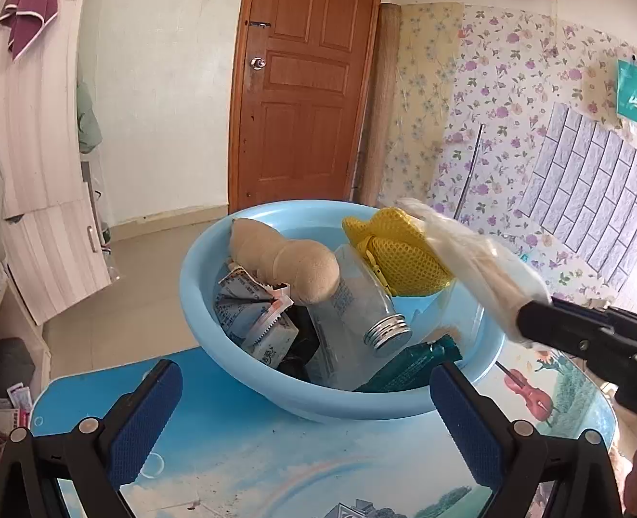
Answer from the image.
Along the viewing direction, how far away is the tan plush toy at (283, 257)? It's roughly 18.8 cm from the lens.
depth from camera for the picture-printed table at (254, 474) About 15.8 cm.
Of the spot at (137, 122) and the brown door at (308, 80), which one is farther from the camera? It's the brown door at (308, 80).
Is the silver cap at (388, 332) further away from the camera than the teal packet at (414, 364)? Yes.
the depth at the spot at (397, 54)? I'd estimate 149.9 cm.
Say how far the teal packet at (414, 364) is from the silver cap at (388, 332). They're about 3.1 cm apart.
